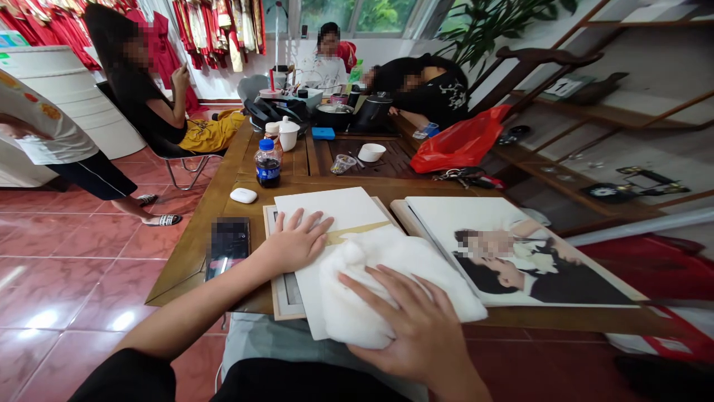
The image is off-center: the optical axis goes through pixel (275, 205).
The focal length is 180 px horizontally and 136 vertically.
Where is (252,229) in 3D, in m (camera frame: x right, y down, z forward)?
(-0.050, 0.068, 0.384)

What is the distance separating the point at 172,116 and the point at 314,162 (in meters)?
0.860

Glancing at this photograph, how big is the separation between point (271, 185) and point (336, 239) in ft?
0.822

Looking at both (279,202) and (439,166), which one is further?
(439,166)

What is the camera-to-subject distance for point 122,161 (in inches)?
81.97

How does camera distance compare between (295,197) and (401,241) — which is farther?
(295,197)

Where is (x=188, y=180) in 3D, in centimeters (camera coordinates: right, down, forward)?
(-84.4, -31.9, 173.6)

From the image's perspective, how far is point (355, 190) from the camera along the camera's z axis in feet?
1.277

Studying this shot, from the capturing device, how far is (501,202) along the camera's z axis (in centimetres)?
39.2

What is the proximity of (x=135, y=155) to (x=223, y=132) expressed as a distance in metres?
1.749

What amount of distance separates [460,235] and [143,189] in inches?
78.22

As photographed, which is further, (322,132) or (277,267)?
(322,132)

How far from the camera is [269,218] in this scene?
1.202 feet

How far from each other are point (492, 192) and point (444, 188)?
0.153 m

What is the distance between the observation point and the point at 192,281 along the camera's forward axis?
30.0 cm

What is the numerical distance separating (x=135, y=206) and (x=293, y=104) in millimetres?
1214

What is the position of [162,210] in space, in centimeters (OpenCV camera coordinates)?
(-84.6, 4.9, 133.6)

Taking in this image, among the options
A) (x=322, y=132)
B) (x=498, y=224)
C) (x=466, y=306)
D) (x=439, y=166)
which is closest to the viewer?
(x=466, y=306)

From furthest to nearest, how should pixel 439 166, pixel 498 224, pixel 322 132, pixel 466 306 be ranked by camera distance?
pixel 322 132 > pixel 439 166 > pixel 498 224 > pixel 466 306

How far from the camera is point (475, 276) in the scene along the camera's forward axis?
277 millimetres

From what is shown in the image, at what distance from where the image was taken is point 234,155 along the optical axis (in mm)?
604

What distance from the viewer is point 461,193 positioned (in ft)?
1.601

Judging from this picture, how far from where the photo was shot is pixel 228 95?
3022 mm
